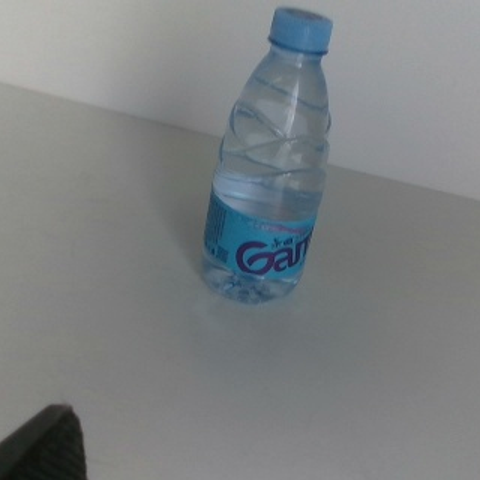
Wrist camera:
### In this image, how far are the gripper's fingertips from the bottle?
271 millimeters

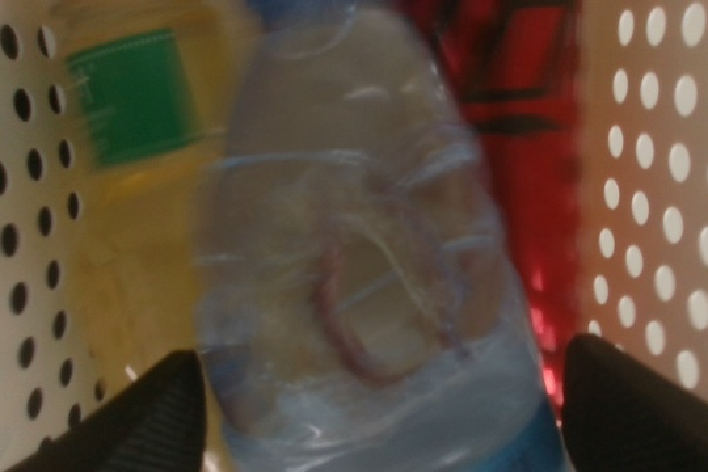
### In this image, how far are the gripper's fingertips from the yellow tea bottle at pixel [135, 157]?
100 millimeters

